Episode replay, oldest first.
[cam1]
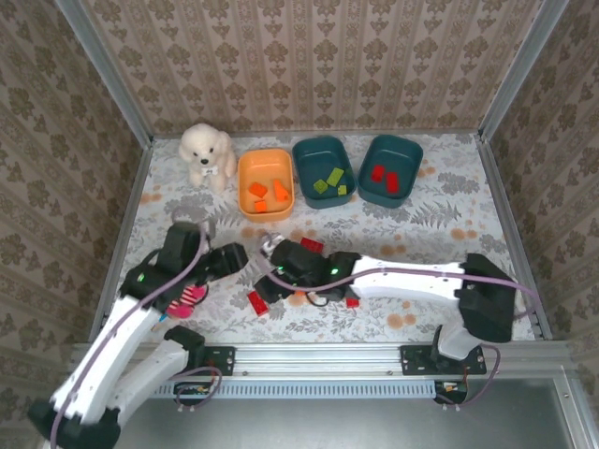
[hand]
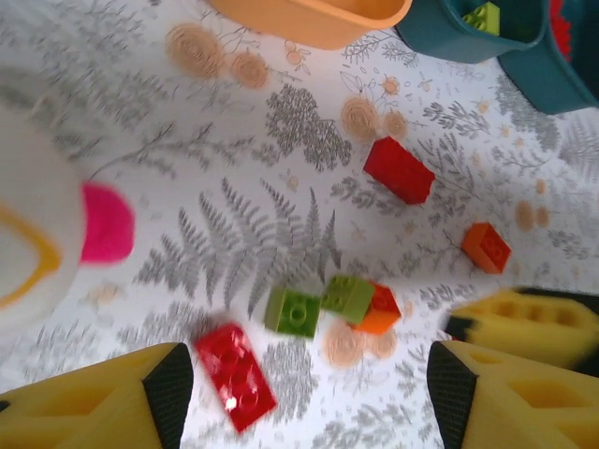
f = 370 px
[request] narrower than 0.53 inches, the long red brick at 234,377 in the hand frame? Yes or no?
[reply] no
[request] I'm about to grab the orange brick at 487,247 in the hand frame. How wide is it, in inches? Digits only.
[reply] 1.5
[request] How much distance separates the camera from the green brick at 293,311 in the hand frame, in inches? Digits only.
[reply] 10.2
